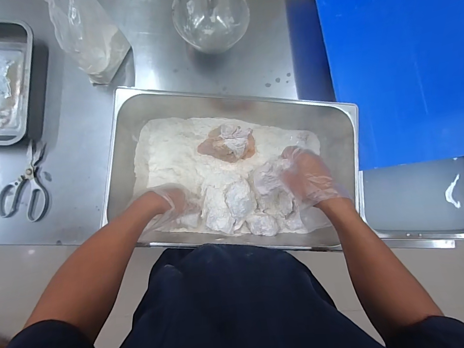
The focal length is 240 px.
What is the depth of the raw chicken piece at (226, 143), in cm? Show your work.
Edges: (197, 146), (255, 146)
Real span ~ 14.1 cm
Span in the image = 255 - 197 = 58 px
Distance = focal length * real span / span in the image = 240 * 14.1 / 58 = 58.3 cm
